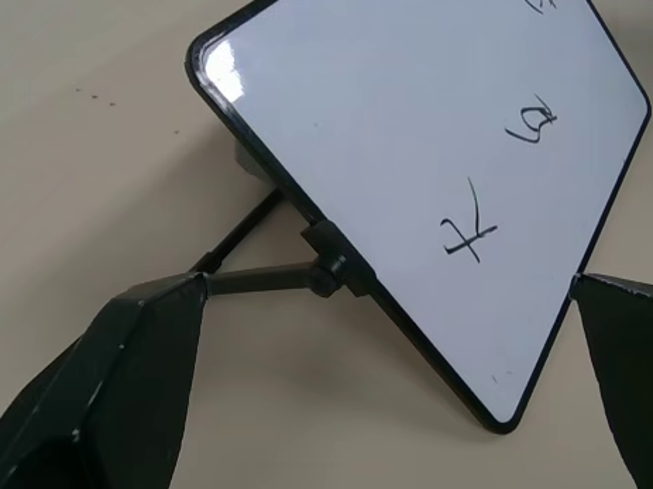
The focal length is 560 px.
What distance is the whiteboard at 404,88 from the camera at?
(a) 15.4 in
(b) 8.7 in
(b)

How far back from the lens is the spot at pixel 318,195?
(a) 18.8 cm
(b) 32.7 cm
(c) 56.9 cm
(a)

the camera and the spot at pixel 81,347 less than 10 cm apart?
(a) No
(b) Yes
(b)

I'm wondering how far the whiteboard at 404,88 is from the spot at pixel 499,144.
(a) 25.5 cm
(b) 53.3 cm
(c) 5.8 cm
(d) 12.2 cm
(c)

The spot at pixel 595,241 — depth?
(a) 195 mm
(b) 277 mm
(b)

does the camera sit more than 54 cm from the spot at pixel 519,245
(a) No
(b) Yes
(a)

